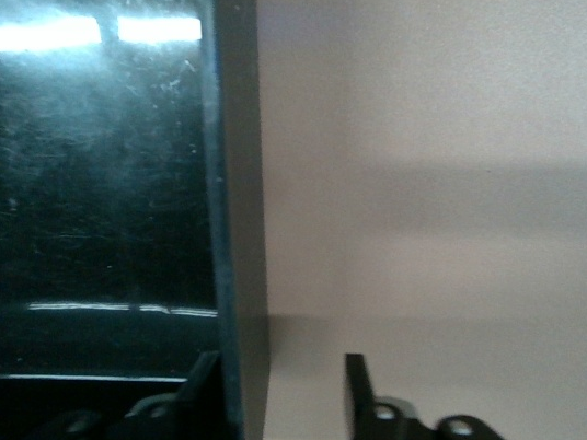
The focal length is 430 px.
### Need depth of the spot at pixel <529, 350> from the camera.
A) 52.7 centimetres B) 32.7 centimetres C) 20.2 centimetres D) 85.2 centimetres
C) 20.2 centimetres

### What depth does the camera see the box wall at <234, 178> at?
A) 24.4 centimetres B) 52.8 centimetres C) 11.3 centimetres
C) 11.3 centimetres

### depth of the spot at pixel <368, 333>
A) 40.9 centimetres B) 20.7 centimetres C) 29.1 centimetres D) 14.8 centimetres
B) 20.7 centimetres

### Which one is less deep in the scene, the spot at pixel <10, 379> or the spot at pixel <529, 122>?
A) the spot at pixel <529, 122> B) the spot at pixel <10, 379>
A) the spot at pixel <529, 122>

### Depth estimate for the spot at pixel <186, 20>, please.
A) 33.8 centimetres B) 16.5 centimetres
B) 16.5 centimetres

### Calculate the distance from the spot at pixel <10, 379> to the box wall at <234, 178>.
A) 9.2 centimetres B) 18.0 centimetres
B) 18.0 centimetres

